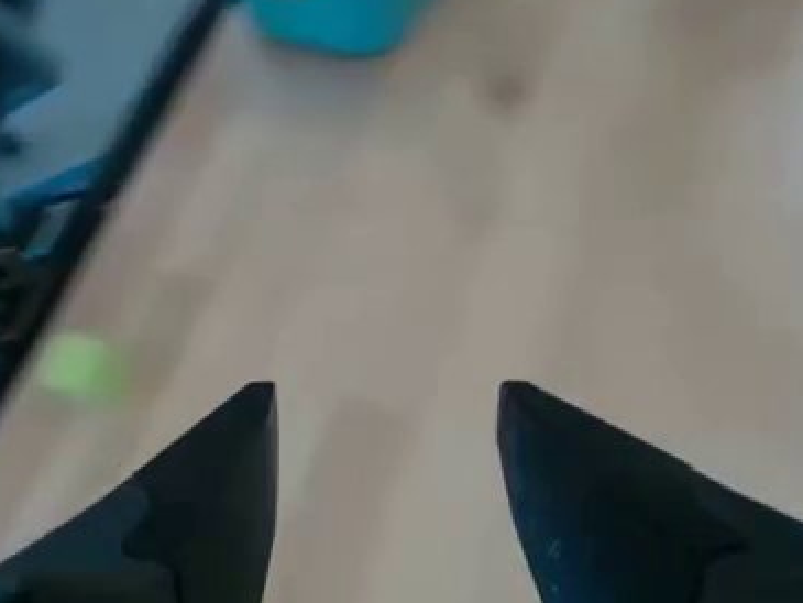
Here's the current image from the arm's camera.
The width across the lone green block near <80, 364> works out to forty-three millimetres.
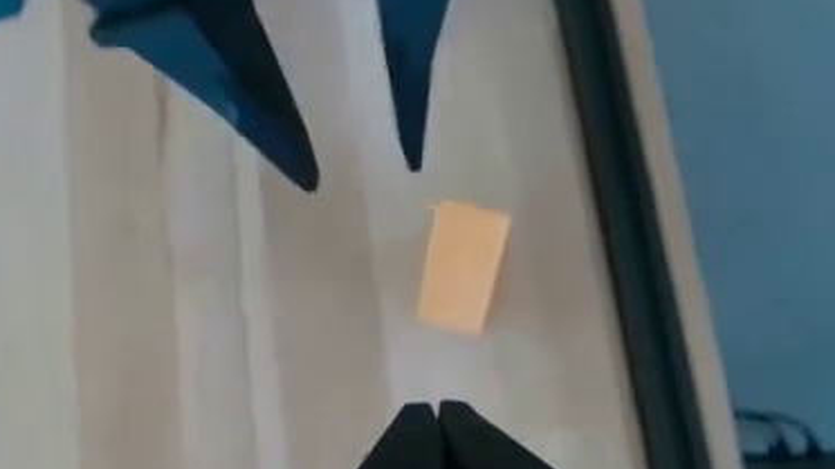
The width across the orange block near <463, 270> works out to thirty-one millimetres.
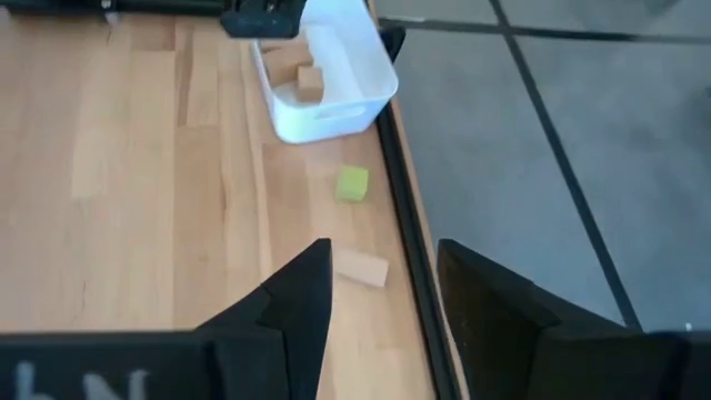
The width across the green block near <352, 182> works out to thirty-three millimetres.
